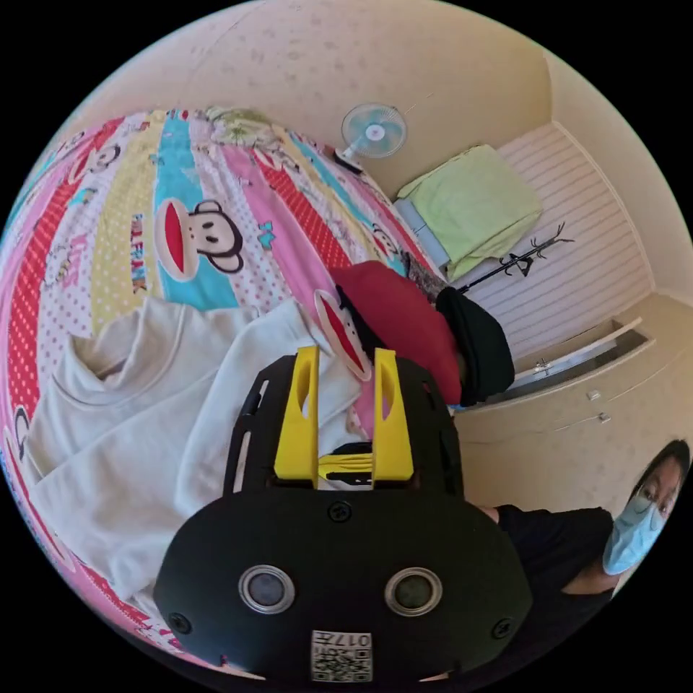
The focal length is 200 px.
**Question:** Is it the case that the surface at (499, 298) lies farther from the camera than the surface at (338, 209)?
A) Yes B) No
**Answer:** A

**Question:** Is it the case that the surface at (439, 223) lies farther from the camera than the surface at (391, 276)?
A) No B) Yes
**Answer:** B

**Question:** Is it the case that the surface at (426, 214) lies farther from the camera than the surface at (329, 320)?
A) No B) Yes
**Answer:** B

